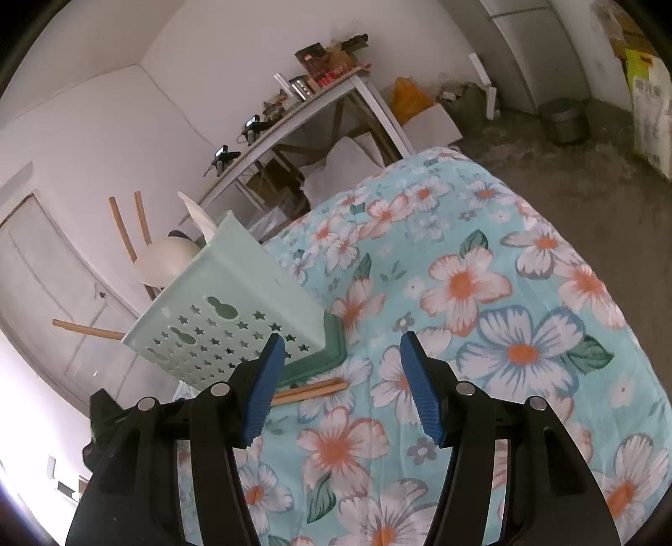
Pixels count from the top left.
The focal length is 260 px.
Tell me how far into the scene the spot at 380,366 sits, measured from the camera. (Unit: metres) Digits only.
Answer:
0.173
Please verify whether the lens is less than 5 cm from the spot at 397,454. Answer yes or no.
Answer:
no
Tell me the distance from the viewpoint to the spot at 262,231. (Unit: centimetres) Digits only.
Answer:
140.6
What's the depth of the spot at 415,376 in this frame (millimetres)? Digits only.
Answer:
90
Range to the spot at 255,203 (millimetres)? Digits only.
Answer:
1757
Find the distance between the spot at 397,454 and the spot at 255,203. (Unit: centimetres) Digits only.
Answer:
187.5
